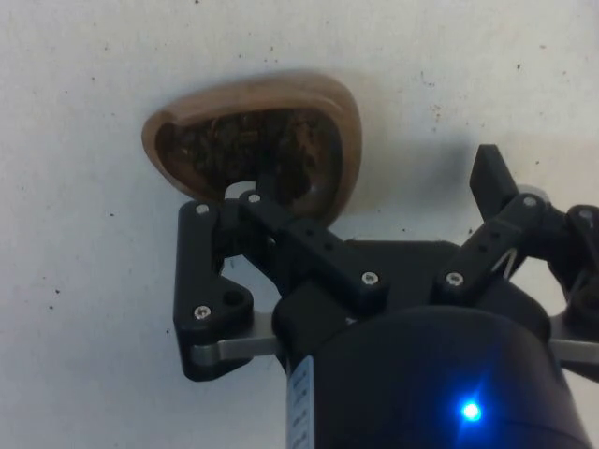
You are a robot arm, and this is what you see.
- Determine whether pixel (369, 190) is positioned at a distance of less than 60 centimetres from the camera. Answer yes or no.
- yes
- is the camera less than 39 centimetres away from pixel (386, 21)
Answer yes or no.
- yes
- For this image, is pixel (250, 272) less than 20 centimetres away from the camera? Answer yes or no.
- no
